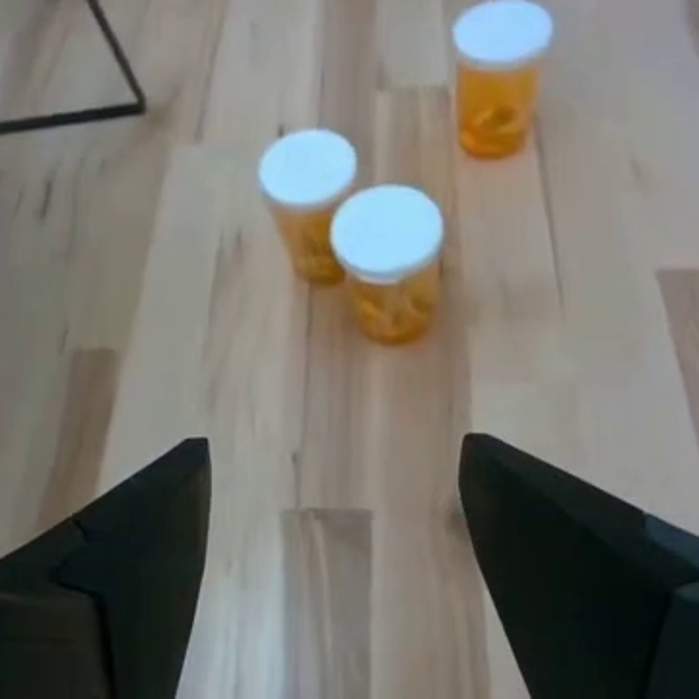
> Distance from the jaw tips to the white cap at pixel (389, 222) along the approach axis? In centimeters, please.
Roughly 16.4 cm
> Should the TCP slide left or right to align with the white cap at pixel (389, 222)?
Right
